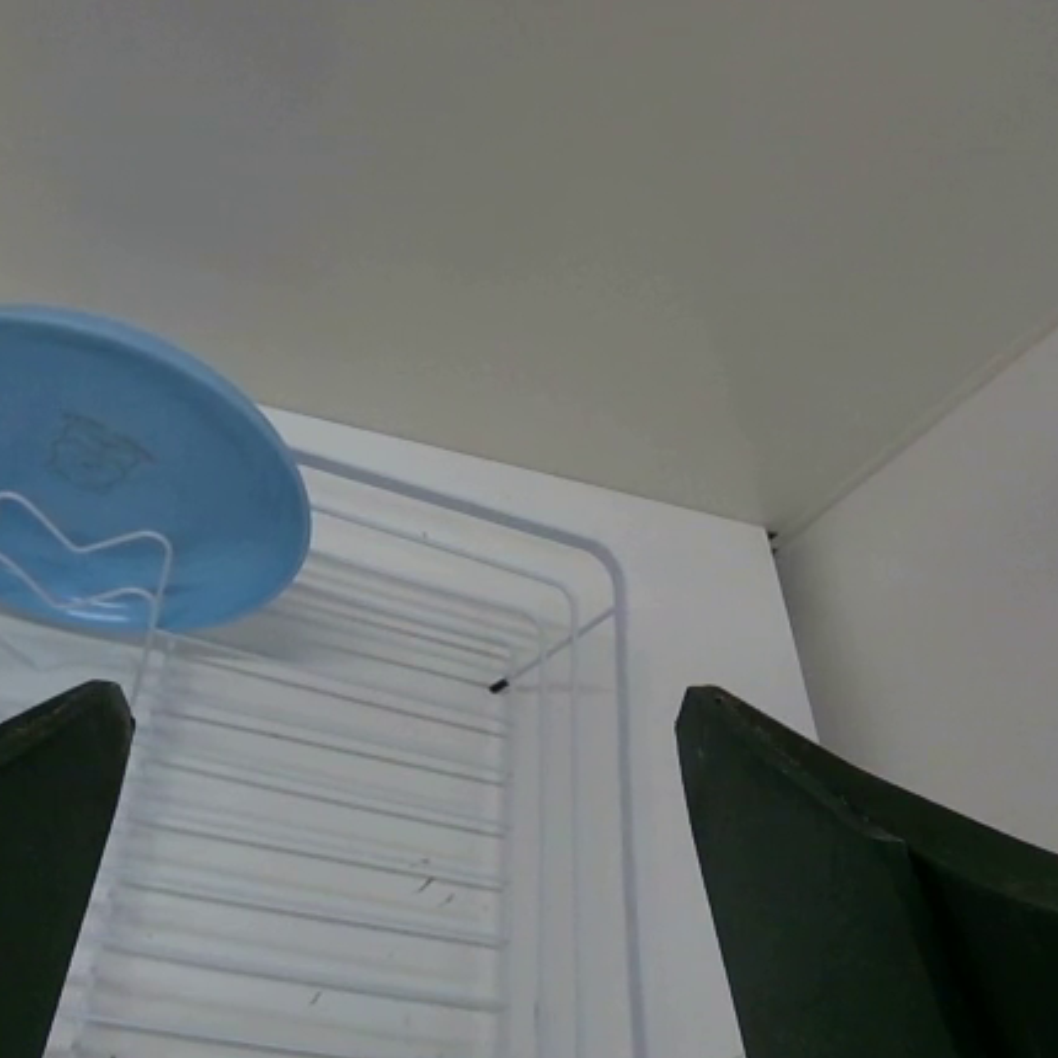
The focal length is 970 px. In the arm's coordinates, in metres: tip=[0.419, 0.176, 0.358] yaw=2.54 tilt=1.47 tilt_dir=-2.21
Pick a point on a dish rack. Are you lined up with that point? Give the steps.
Dish rack: pixel (357, 958)
Going straight down, the gripper lands at: (159, 1033)
Error right in the picture ≈ 0.089 m
Error up in the picture ≈ 0.039 m
Picture right, in the arm's axes = (cos(yaw), sin(yaw)) = (cos(2.54), sin(2.54)) = (-0.824, 0.566)
Picture up, in the arm's axes = (-sin(yaw), cos(yaw)) = (-0.566, -0.824)
Move = error right × picture right + error up × picture up = 0.089 × (-0.824, 0.566) + 0.039 × (-0.566, -0.824) = (-0.095, 0.018) m
New position = tip + move = (0.419, 0.176) + (-0.095, 0.018) = (0.324, 0.194) m
Distance to move = √((-0.095)² + 0.018²) = 0.097 m
Lined up (within 0.02 m)? 0.097 ≥ 0.02, so no
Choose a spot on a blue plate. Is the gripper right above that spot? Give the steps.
Blue plate: pixel (67, 409)
Going straight down, the gripper lands at: (159, 1033)
Error right in the picture ≈ -0.084 m
Error up in the picture ≈ 0.200 m
Picture right, in the arm's axes = (cos(yaw), sin(yaw)) = (cos(2.54), sin(2.54)) = (-0.824, 0.566)
Picture up, in the arm's axes = (-sin(yaw), cos(yaw)) = (-0.566, -0.824)
Move = error right × picture right + error up × picture up = -0.084 × (-0.824, 0.566) + 0.200 × (-0.566, -0.824) = (-0.044, -0.212) m
New position = tip + move = (0.419, 0.176) + (-0.044, -0.212) = (0.375, -0.036) m
Distance to move = √((-0.044)² + (-0.212)²) = 0.217 m
Lined up (within 0.02 m)? 0.217 ≥ 0.02, so no
